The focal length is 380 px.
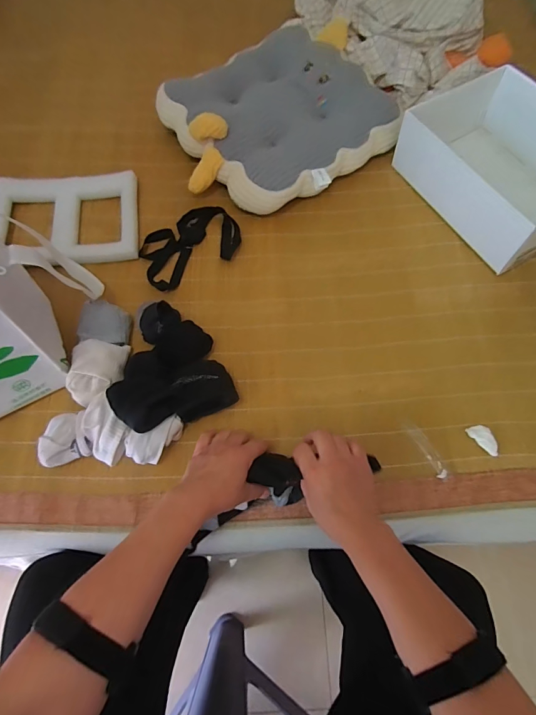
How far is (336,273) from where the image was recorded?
27.41 inches

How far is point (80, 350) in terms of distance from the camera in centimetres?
61.4

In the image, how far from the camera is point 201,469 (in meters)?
0.451

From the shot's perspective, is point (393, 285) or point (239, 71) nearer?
point (393, 285)

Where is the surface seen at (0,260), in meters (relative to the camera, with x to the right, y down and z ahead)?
(-0.305, -0.111, 0.431)

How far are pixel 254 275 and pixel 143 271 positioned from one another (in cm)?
20.7

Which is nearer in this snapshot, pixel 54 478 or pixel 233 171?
pixel 54 478

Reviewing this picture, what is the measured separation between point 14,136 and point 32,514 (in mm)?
821

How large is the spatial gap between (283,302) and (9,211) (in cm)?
56.9

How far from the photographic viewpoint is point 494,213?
65.2cm

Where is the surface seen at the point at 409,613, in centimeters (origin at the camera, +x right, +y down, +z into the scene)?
(13.2, 23.8, 35.1)

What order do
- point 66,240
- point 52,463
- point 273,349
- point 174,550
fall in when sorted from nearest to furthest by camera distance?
1. point 174,550
2. point 52,463
3. point 273,349
4. point 66,240

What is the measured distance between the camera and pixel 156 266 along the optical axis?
27.91 inches

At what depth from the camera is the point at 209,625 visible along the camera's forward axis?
0.886 m

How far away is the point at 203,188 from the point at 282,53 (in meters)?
0.380

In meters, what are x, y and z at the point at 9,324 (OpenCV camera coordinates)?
(-0.315, -0.040, 0.460)

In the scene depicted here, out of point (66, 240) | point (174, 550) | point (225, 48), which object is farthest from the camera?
point (225, 48)

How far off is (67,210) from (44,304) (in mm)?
285

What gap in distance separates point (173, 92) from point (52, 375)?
0.648 meters

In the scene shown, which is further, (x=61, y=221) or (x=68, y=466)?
(x=61, y=221)

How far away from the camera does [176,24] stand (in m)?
0.995

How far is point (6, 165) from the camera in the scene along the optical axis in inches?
31.75

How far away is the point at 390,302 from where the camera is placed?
669 millimetres
